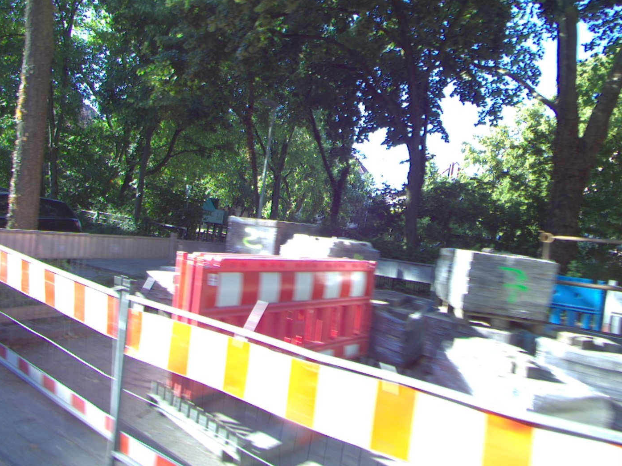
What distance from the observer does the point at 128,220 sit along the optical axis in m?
19.6

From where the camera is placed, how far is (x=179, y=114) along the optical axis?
16023mm

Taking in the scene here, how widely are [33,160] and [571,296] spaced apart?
7.05 meters

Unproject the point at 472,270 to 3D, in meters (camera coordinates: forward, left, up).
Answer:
(4.11, -1.54, -0.34)

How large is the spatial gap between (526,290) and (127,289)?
16.5 ft

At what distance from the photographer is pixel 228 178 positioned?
5564cm

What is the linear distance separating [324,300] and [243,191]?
58.6 meters

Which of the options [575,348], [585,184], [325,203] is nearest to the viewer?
[575,348]

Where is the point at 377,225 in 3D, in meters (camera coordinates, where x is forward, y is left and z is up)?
(14.36, -2.19, 0.24)

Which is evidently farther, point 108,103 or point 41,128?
point 108,103

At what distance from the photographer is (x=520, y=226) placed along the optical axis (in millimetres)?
12628

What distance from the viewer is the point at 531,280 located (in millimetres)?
4085

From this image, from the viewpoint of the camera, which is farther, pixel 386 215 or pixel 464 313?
pixel 386 215

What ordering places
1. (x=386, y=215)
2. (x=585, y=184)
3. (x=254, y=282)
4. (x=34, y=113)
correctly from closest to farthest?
(x=254, y=282), (x=34, y=113), (x=585, y=184), (x=386, y=215)

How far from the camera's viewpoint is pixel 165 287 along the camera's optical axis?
15.8ft

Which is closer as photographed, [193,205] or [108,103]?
[108,103]

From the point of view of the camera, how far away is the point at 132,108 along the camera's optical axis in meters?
15.7

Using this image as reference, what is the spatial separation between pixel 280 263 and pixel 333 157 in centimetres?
1026

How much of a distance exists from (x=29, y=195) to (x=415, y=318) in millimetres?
4804

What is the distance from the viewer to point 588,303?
5.66 m

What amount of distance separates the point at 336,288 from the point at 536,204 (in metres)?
10.8

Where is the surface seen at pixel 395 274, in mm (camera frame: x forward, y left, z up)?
(7072, -1378, -649)

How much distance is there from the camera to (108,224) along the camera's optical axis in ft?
57.1
